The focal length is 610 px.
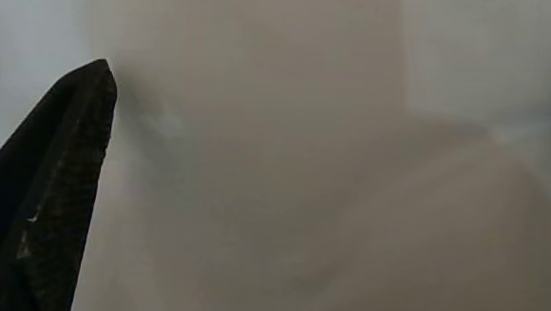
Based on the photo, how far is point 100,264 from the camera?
14.6 centimetres

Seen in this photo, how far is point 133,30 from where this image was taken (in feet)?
0.472

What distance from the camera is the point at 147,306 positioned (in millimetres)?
144

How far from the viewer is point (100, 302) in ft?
0.472

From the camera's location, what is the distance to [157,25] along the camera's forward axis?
0.467ft

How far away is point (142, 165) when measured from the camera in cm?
14.5

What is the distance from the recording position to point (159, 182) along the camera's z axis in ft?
0.468

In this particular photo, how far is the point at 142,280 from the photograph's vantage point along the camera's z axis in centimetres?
14.6
